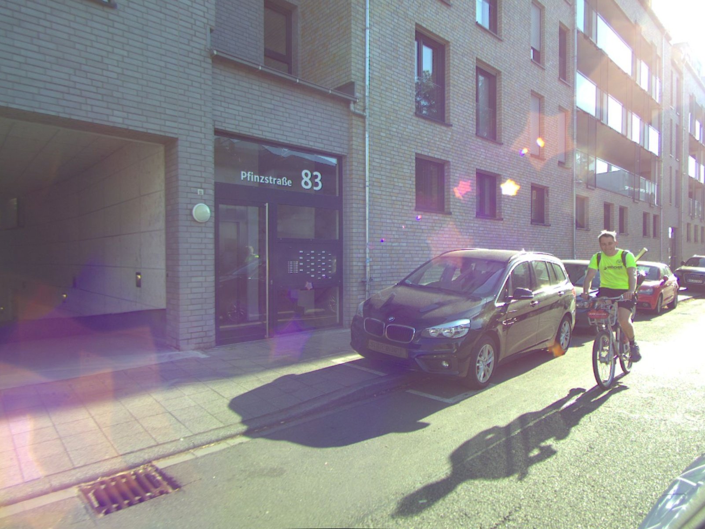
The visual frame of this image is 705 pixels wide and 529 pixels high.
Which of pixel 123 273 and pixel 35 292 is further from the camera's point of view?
pixel 35 292

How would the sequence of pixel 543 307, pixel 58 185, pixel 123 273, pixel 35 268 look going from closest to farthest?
pixel 543 307 → pixel 123 273 → pixel 58 185 → pixel 35 268

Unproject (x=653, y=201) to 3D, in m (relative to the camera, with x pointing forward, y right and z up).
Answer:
(23.92, 16.13, 3.24)

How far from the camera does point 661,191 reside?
2547 cm

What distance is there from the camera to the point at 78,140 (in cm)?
794

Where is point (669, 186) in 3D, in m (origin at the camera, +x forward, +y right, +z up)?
(26.35, 18.69, 4.45)

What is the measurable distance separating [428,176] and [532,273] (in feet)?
16.0

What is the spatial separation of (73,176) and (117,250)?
13.7ft

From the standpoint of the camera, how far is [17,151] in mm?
8672

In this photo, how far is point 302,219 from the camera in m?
10.3

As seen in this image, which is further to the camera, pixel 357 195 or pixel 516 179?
pixel 516 179

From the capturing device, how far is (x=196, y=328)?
6433mm

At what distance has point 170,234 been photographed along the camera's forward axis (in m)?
6.51

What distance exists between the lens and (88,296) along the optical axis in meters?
10.2

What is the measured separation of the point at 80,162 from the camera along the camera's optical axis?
9747 mm

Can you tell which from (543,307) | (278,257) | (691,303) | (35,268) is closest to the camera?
(543,307)

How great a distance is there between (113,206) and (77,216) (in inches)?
127

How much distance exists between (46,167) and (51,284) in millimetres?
3937

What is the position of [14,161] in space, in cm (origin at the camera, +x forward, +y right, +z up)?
(959, -759, 222)

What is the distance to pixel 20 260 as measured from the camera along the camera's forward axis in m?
14.4

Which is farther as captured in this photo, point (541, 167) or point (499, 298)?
point (541, 167)

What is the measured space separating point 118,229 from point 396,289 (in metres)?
5.81

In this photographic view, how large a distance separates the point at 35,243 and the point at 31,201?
1.37m
